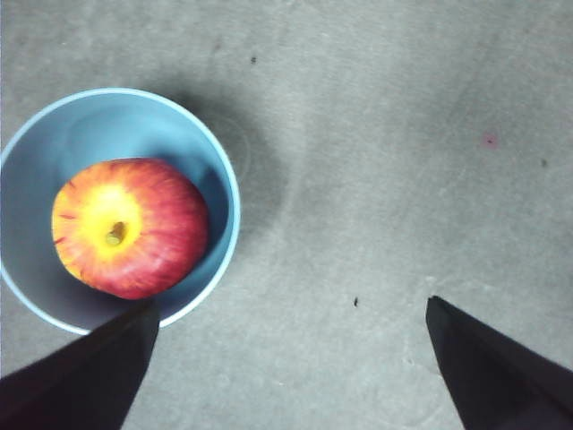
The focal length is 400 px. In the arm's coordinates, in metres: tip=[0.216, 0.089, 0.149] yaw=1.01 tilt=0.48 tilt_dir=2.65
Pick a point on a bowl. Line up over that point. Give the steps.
Bowl: at (192, 152)
Spot straight below the gripper: (300, 284)
Gap right in the picture ≈ -0.064 m
Gap up in the picture ≈ 0.077 m
Picture right, in the arm's axes = (cos(yaw), sin(yaw)) = (cos(1.01), sin(1.01)) = (0.532, 0.847)
Picture up, in the arm's axes = (-sin(yaw), cos(yaw)) = (-0.847, 0.532)
Move = gap right × picture right + gap up × picture up = -0.064 × (0.532, 0.847) + 0.077 × (-0.847, 0.532) = (-0.099, -0.013) m
New position = tip + move = (0.216, 0.089) + (-0.099, -0.013) = (0.117, 0.076) m
Distance to move = √((-0.099)² + (-0.013)²) = 0.100 m
Lined up before the move (within 0.02 m)? 0.100 ≥ 0.02, so no
